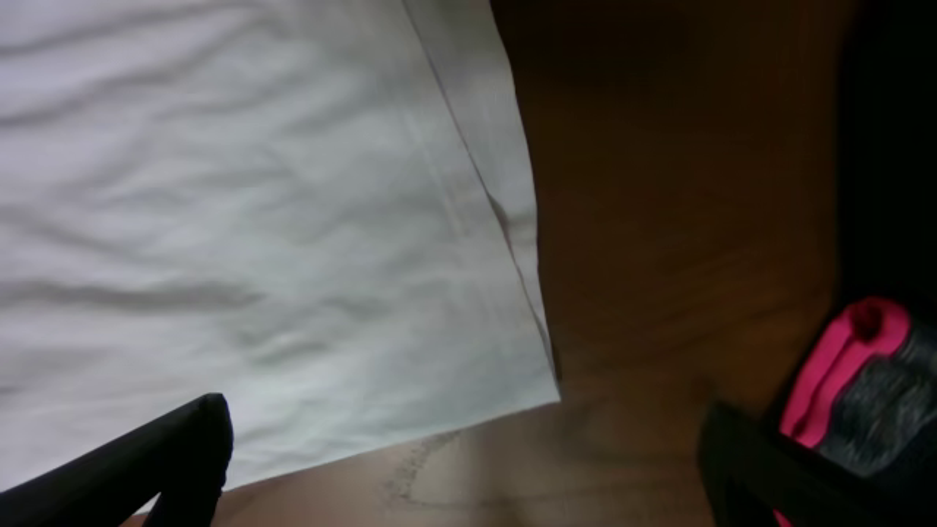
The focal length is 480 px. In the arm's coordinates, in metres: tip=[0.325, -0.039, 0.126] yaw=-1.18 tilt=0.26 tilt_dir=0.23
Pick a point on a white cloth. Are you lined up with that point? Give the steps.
White cloth: at (258, 183)
Where the gripper would land: (453, 283)
Offset right in the picture ≈ -0.090 m
Offset up in the picture ≈ 0.048 m
Picture right, in the arm's axes = (cos(yaw), sin(yaw)) = (cos(-1.18), sin(-1.18)) = (0.381, -0.925)
Picture up, in the arm's axes = (-sin(yaw), cos(yaw)) = (0.925, 0.381)
Move = offset right × picture right + offset up × picture up = -0.090 × (0.381, -0.925) + 0.048 × (0.925, 0.381) = (0.010, 0.102) m
New position = tip + move = (0.325, -0.039) + (0.010, 0.102) = (0.335, 0.063) m
Length of the move = √(0.010² + 0.102²) = 0.102 m
Lined up (within 0.02 m)? 0.102 ≥ 0.02, so no
